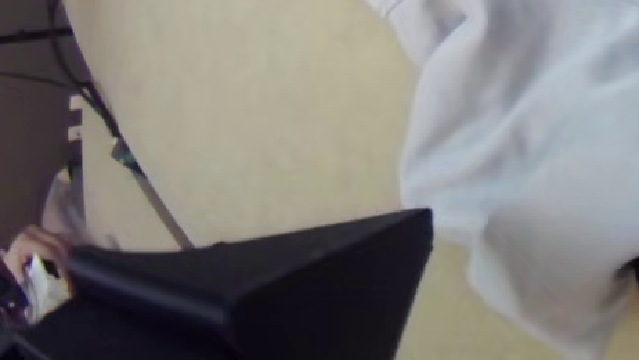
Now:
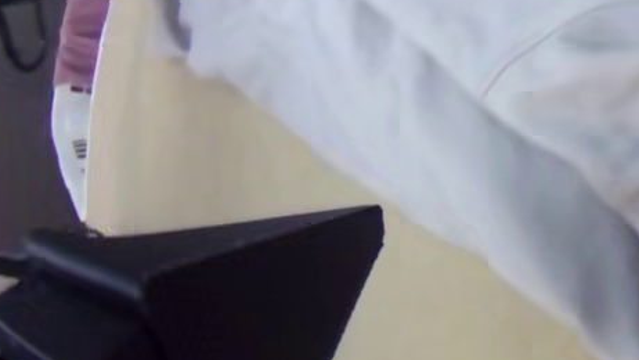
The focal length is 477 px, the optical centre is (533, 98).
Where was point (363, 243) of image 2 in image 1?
on the gripper
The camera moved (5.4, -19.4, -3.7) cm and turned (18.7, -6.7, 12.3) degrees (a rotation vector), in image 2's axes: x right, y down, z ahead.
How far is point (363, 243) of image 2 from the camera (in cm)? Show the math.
Match in image 1: it moves with the camera, so can't triangulate
Depth by eye ≈ 9.5 cm
